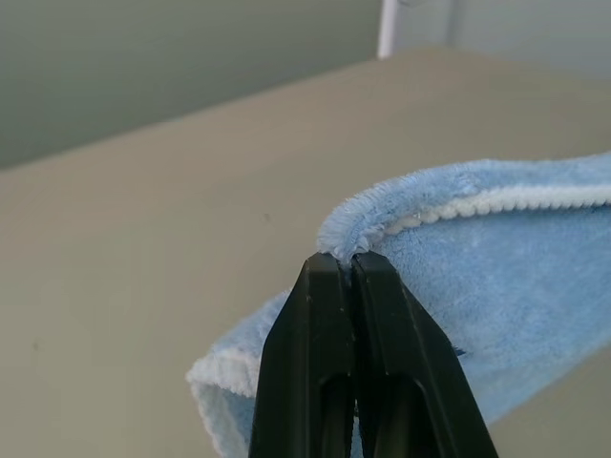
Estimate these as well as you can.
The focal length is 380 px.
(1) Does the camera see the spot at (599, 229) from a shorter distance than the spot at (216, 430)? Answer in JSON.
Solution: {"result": false}
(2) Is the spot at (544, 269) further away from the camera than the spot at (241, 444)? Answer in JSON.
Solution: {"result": true}
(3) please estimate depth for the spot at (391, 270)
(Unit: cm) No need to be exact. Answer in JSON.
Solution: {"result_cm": 8}
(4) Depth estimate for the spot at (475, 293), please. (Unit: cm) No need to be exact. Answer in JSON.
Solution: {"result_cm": 11}
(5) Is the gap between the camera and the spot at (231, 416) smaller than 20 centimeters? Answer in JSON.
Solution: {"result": true}
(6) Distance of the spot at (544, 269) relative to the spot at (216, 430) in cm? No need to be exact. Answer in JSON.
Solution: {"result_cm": 11}
